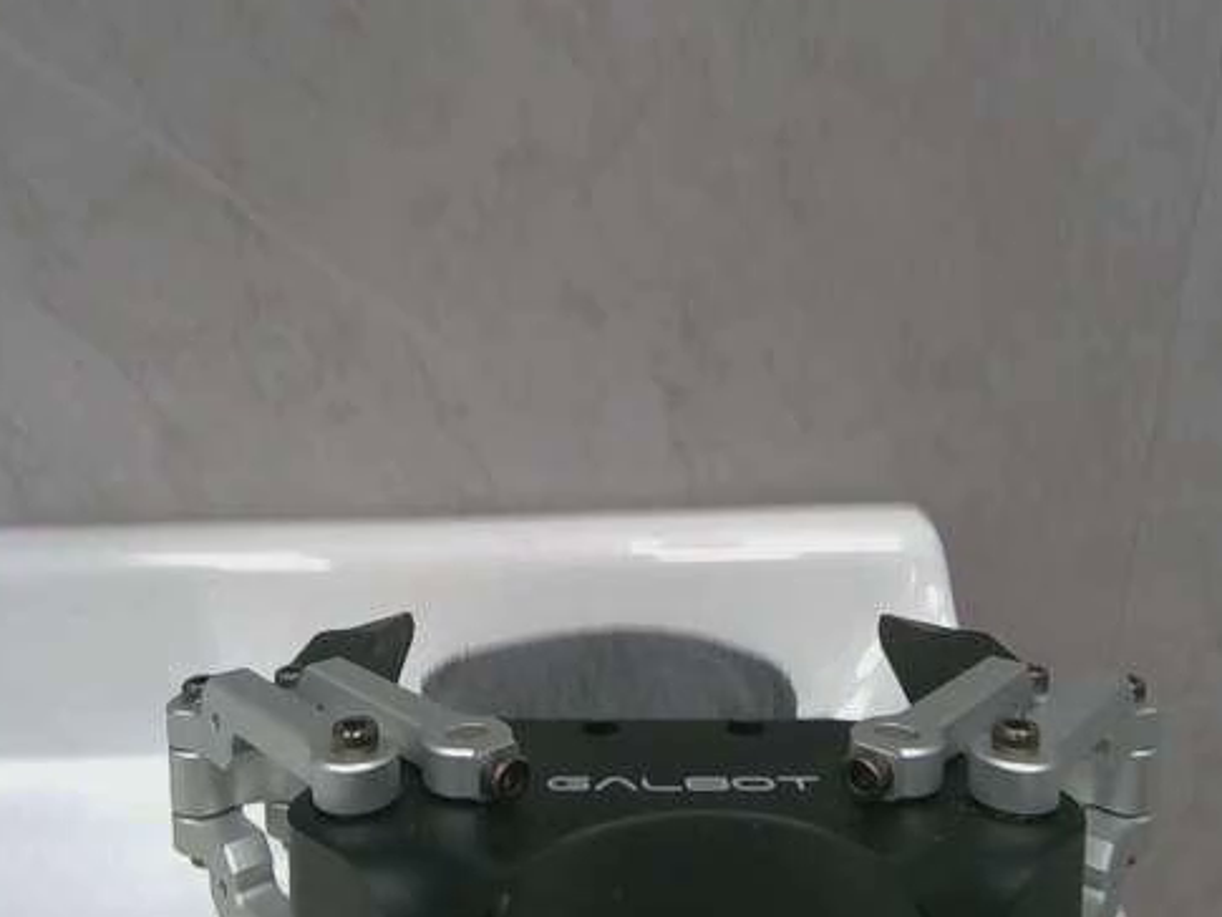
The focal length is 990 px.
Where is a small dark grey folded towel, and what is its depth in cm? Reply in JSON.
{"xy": [608, 673], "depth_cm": 28.9}
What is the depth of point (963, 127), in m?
0.274
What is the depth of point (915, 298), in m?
0.290
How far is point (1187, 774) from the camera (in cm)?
35.5
